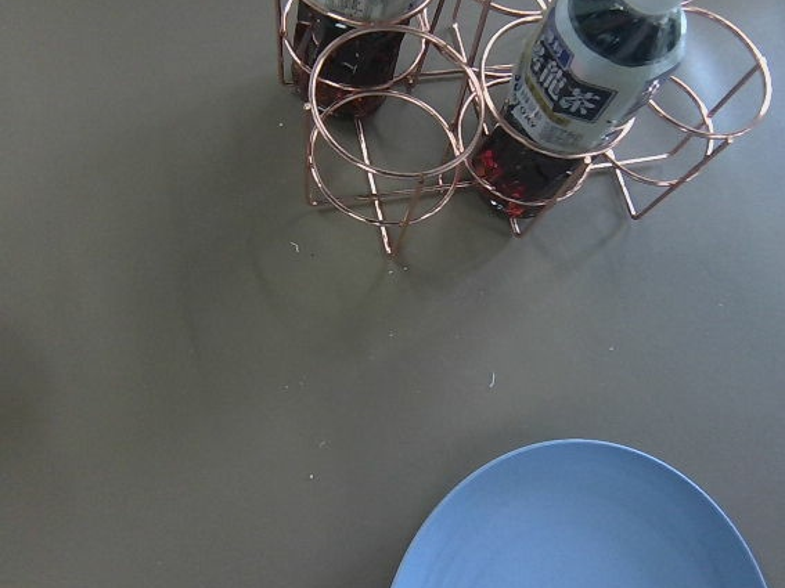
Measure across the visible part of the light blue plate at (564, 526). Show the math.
Actual size ≈ 14.8 cm
Edge pixels: (421, 527), (734, 527)
Apparent size = 734 - 421 = 313 px
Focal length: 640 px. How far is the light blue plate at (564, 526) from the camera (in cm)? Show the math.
Depth = focal length × actual size / apparent size = 640 × 14.8 / 313 = 30.3 cm
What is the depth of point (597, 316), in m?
0.346
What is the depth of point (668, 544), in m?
0.310
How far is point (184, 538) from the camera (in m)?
0.287
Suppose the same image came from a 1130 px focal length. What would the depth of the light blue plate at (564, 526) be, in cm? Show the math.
Depth = focal length × actual size / apparent size = 1130 × 14.8 / 313 = 53.4 cm
